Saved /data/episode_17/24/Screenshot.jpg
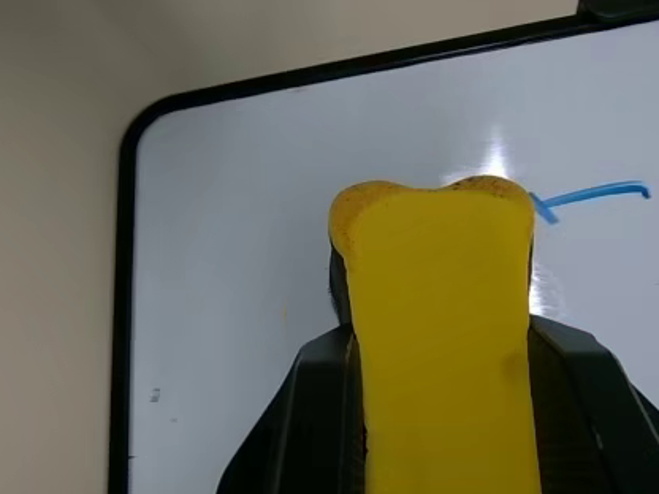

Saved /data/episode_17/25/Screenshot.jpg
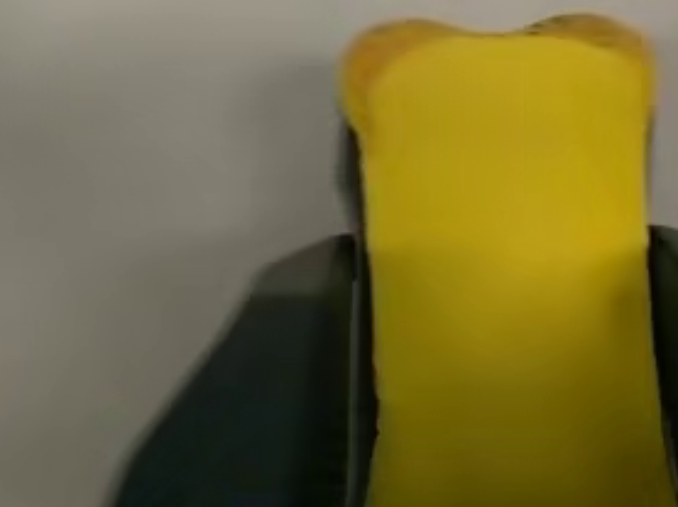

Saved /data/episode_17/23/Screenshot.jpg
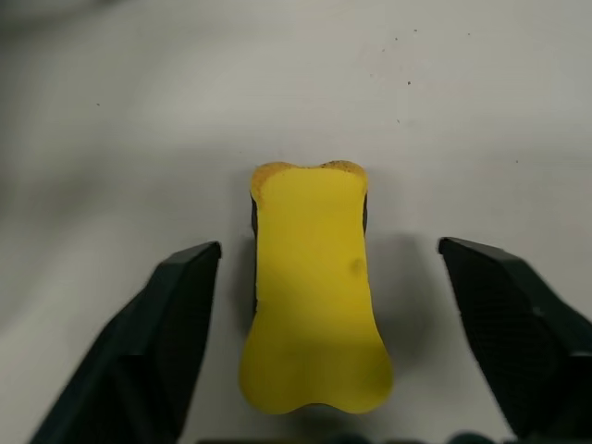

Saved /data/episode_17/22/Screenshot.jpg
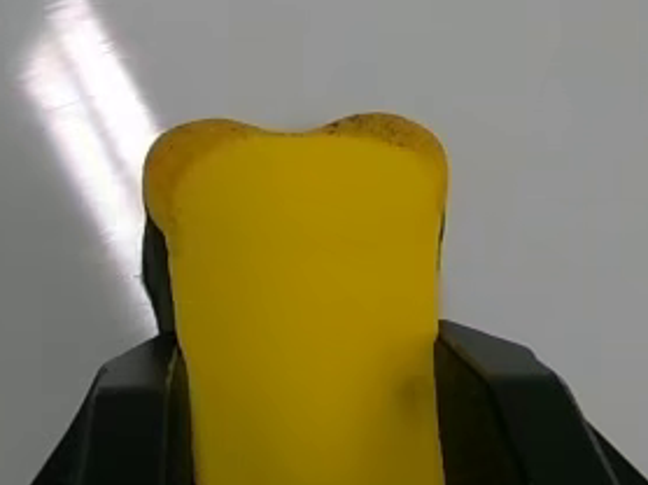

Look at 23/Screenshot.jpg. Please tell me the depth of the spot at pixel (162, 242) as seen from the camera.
0.118 meters

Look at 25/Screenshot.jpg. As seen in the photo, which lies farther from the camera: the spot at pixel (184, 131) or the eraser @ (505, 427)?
The spot at pixel (184, 131)

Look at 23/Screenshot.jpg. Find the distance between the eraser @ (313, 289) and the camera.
0.095 meters

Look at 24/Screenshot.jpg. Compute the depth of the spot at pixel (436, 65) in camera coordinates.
0.140 meters

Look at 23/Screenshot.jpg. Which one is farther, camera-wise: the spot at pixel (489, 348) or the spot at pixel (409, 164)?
The spot at pixel (409, 164)

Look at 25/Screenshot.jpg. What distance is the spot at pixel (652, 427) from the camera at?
0.089 meters

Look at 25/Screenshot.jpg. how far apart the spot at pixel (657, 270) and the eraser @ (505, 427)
0.022 meters

